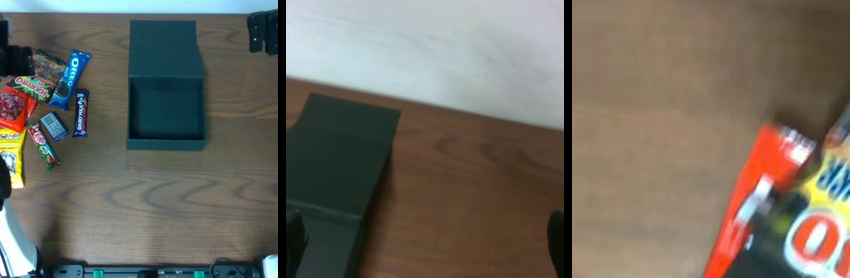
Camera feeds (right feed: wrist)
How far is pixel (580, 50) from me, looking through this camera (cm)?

24.3

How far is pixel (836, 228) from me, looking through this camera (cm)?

17.7

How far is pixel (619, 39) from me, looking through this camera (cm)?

23.9

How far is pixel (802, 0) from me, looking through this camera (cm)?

21.9

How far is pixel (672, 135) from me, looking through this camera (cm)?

22.8

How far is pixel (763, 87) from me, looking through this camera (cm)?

22.0

